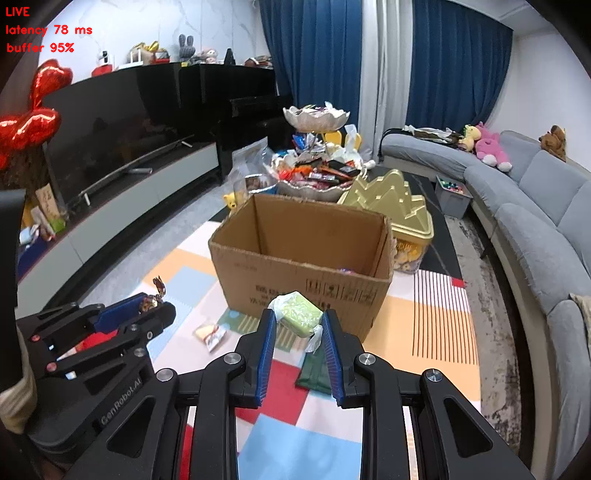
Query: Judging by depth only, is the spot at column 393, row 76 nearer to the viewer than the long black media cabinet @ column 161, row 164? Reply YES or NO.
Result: NO
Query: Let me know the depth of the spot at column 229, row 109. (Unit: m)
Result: 1.42 metres
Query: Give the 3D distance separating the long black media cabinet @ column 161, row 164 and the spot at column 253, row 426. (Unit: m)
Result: 1.56 metres
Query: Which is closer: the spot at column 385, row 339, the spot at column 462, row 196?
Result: the spot at column 385, row 339
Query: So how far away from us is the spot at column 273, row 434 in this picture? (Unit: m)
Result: 0.22 metres
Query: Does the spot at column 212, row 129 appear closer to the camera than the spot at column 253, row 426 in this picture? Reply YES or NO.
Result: NO
